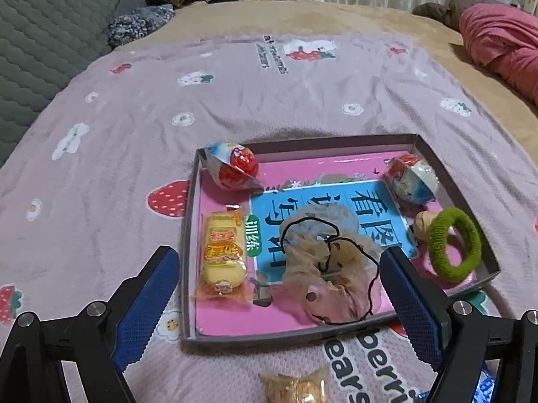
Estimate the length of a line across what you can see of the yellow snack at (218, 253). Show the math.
Actual size ≈ 3.8 cm
Endpoints: (202, 253), (245, 253)
Size in the image = 245 - 202 = 43 px
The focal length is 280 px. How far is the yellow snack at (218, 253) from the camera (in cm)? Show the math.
Distance from the camera = focal length · actual size / size in the image = 280 · 3.8 / 43 = 24.7 cm
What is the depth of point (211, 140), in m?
0.39
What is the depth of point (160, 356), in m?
0.19
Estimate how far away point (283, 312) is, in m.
0.23
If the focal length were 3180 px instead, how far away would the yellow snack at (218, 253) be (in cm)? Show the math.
Distance from the camera = focal length · actual size / size in the image = 3180 · 3.8 / 43 = 281.0 cm
